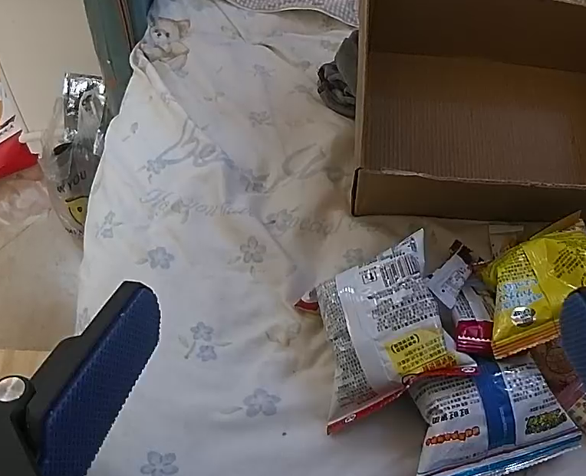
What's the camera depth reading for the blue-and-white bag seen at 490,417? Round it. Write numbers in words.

Twenty-three centimetres.

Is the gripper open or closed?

It is open

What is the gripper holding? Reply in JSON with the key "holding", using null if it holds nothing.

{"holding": null}

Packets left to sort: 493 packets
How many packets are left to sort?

There are 493 packets left to sort.

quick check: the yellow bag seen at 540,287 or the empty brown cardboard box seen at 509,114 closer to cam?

The yellow bag.

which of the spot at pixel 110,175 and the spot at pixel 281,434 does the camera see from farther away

The spot at pixel 110,175.

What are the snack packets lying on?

A white floral-patterned cloth

